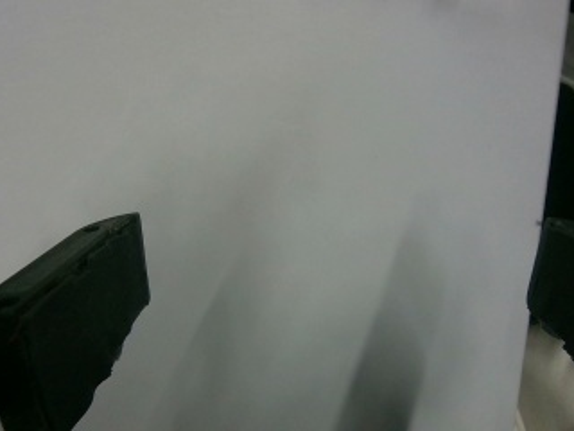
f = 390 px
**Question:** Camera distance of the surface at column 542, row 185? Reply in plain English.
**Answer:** The picture puts the surface at column 542, row 185 at a depth of 167mm.

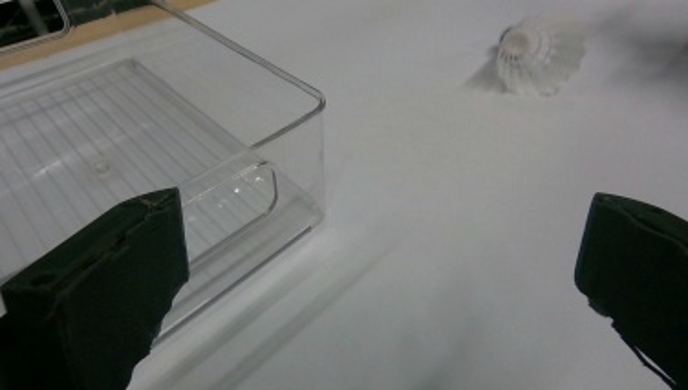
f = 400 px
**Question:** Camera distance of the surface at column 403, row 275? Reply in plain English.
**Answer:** The picture puts the surface at column 403, row 275 at a depth of 203mm.

